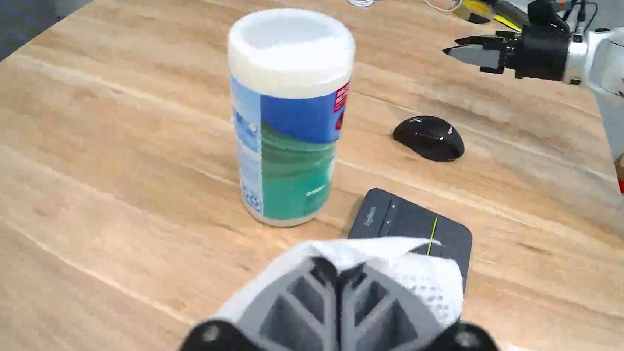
The black mouse has a width of 6.4 cm.
Of the disinfecting wipe @ (x=291, y=58) and the black mouse, the one farther from the camera is the black mouse.
Side to side, the width of the disinfecting wipe @ (x=291, y=58) is about 9.7 cm.
Measured end to end, the disinfecting wipe @ (x=291, y=58) is approximately 22.4 cm.
The actual length of the black mouse is close to 9.7 cm.
